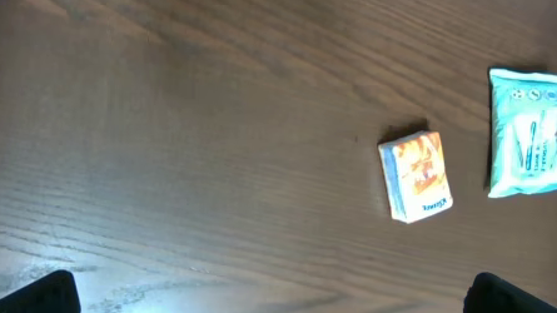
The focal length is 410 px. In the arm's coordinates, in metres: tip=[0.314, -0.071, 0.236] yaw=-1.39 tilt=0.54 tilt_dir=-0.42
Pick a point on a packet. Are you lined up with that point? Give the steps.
Packet: at (532, 95)
Going straight down, the gripper lands at: (170, 187)
Error right in the image ≈ 0.369 m
Error up in the image ≈ 0.090 m
Image right, in the arm's axes = (cos(yaw), sin(yaw)) = (cos(-1.39), sin(-1.39)) = (0.180, -0.984)
Image up, in the arm's axes = (-sin(yaw), cos(yaw)) = (0.984, 0.180)
Move = error right · image right + error up · image up = 0.369 · (0.180, -0.984) + 0.090 · (0.984, 0.180) = (0.155, -0.347) m
Goal = tip + move = (0.314, -0.071) + (0.155, -0.347) = (0.469, -0.418) m
Distance to move = √(0.155² + (-0.347)²) = 0.380 m
Lined up (within 0.02 m)? 0.380 ≥ 0.02, so no
